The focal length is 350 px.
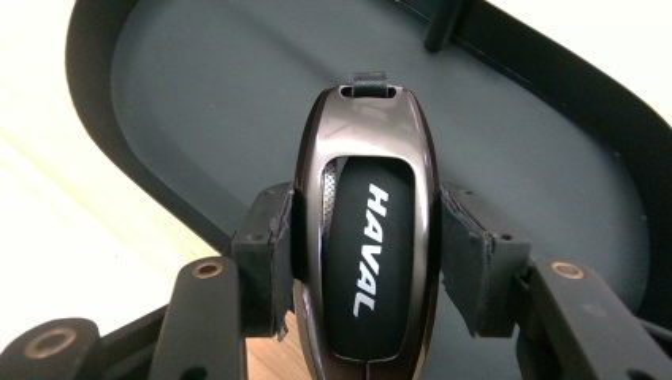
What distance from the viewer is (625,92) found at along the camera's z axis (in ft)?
0.460

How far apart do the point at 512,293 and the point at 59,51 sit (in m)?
0.246

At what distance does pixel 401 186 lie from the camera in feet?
0.277

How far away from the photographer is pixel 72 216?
17.6 cm

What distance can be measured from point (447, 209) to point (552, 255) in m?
0.109

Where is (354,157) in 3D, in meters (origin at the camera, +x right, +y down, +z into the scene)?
(0.005, -0.008, 0.085)

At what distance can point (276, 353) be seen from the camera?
0.526 feet

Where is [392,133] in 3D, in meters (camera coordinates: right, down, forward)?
(0.014, -0.014, 0.084)

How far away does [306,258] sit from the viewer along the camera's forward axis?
0.278 ft

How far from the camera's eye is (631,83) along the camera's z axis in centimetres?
17.1

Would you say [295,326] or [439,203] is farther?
[295,326]

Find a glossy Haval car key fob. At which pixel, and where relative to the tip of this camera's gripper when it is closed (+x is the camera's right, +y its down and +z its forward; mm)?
(362,238), offset (-2, 5, -28)

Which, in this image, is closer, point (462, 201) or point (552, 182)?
point (462, 201)

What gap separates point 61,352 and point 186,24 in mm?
185

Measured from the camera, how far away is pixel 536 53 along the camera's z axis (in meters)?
0.153

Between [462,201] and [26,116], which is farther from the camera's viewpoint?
[26,116]

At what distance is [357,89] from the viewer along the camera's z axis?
0.088m

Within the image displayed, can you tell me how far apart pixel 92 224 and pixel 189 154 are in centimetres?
6.1
